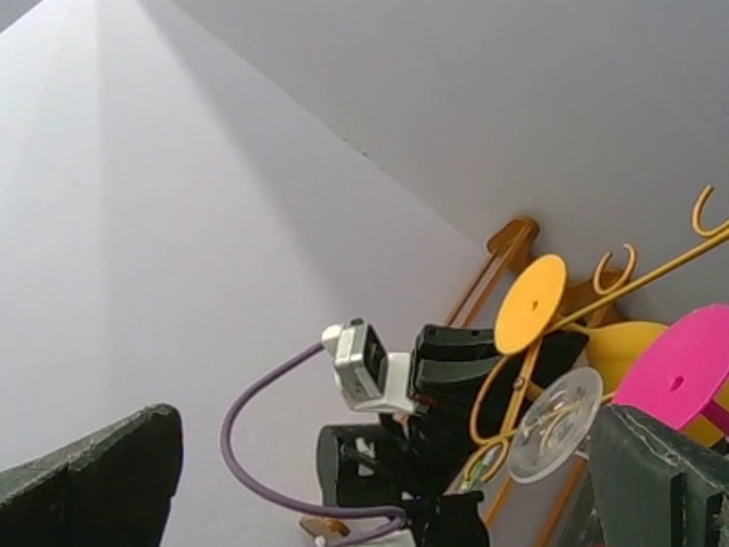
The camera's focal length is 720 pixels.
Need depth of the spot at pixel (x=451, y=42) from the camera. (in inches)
Roughly 33.2in.
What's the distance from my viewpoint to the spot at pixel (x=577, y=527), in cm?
Roughly 87.5cm.
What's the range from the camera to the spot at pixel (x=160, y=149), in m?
Roughly 0.938m.
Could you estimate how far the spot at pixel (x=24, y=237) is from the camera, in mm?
Roughly 845mm.
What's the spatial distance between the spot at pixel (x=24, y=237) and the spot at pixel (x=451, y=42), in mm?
Roughly 534mm.
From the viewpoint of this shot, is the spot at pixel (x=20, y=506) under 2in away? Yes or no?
No.
